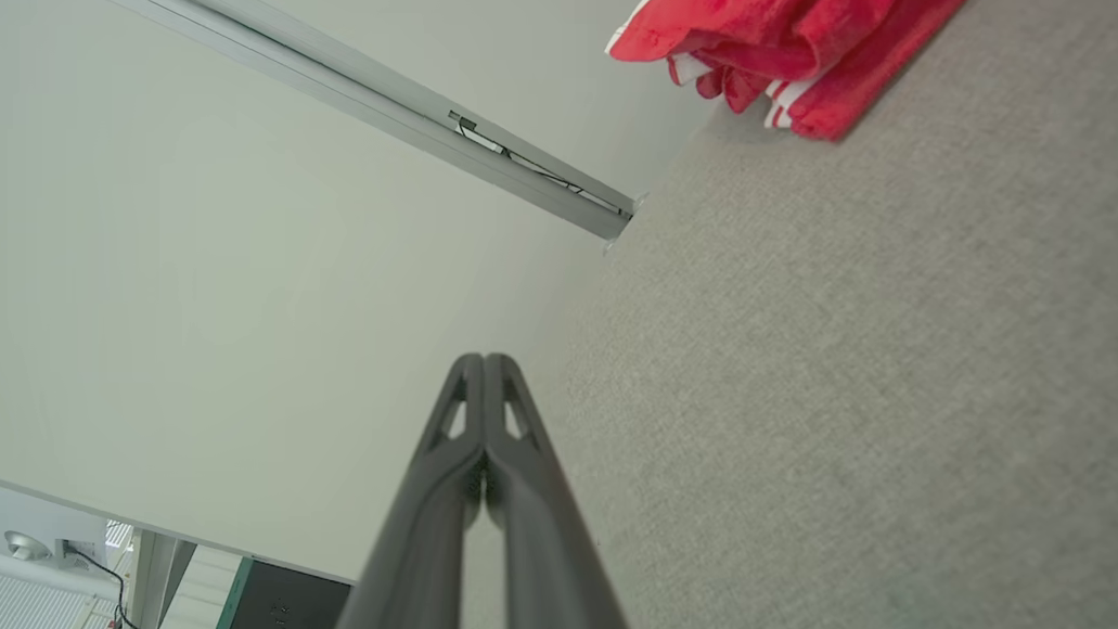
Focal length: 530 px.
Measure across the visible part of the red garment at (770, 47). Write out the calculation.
Physical size ≈ 15.1 cm
Edges: (609, 47), (920, 47)
Apparent size = 920 − 609 = 311 px
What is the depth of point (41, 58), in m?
0.581
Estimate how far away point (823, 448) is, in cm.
17.3
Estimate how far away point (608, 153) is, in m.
0.651
